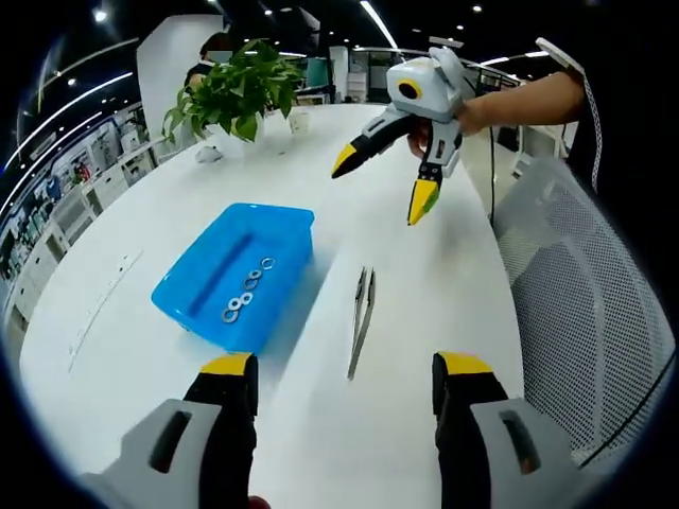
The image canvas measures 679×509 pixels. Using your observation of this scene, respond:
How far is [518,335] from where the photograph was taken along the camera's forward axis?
17.5 centimetres

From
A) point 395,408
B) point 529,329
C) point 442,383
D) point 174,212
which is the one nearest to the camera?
point 442,383

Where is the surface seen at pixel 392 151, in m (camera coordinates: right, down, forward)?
(0.128, -0.281, 0.549)

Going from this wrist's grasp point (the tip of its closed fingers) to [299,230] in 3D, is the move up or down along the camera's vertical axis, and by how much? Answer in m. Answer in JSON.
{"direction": "up", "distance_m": 0.083}

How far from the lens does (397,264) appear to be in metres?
0.26

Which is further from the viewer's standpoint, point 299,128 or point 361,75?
point 361,75

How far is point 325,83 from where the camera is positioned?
135.0cm

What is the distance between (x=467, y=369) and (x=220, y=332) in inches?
8.29

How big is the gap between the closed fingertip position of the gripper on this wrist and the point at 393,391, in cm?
7.5

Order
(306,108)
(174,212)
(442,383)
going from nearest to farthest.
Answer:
(442,383) → (174,212) → (306,108)

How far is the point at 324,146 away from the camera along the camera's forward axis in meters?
0.58

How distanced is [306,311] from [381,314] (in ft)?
0.24

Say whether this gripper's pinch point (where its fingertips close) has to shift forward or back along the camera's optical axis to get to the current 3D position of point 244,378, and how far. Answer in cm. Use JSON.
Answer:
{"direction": "back", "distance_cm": 3.7}

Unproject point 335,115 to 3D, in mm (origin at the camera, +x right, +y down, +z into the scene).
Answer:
(-46, -742, 1018)

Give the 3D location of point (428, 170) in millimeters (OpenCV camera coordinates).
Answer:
(89, -91, 216)

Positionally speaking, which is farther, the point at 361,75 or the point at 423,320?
the point at 361,75

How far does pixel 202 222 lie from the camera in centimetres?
33.3

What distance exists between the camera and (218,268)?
0.24 m

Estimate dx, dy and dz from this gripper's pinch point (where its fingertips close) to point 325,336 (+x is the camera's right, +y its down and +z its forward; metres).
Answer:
(-0.021, 0.015, 0.078)

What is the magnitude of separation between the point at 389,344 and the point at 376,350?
0.01m

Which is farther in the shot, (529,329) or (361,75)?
(361,75)

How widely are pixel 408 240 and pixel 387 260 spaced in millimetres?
50

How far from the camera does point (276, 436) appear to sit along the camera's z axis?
12.6cm

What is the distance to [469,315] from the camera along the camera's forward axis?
0.20 m

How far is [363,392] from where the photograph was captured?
0.15m

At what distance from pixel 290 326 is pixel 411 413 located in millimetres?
134

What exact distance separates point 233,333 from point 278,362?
0.182ft
